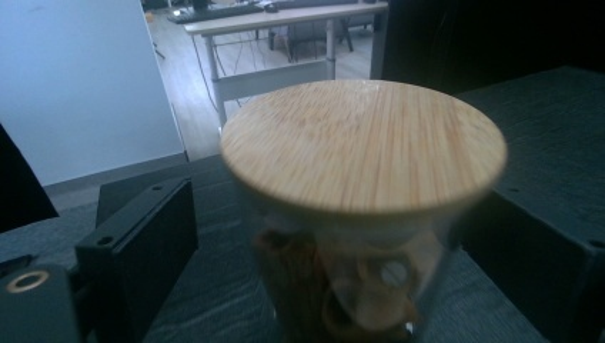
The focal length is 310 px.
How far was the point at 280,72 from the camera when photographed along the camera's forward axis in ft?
6.10

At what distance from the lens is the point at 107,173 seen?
1579 mm

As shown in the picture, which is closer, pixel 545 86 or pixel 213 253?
pixel 213 253

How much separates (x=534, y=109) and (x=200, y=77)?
3.06 m

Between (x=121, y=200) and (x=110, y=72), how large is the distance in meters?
1.48

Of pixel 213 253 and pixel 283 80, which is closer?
pixel 213 253

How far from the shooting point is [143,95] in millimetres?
1493

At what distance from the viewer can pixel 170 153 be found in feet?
5.57

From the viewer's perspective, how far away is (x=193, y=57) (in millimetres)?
3494

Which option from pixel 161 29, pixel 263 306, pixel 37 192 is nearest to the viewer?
pixel 263 306

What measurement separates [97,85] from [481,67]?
1637 mm

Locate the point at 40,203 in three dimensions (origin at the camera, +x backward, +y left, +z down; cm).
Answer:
(-103.0, 87.8, 10.6)

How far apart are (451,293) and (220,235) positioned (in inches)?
4.47

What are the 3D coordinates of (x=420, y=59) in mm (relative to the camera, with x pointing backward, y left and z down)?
(-1353, -517, -493)

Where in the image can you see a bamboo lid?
(361, 143)

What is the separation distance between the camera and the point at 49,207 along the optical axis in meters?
1.06

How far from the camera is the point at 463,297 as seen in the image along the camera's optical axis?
131 millimetres

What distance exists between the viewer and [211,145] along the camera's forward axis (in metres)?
1.95
